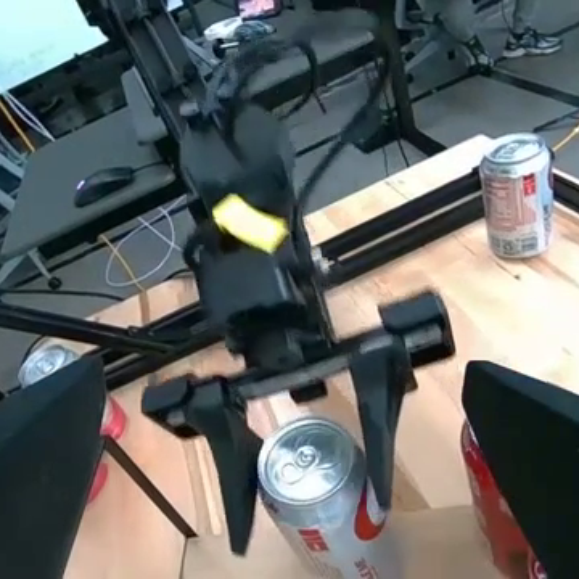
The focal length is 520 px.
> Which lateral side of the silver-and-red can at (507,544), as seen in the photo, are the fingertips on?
left
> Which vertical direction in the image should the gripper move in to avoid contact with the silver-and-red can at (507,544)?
up
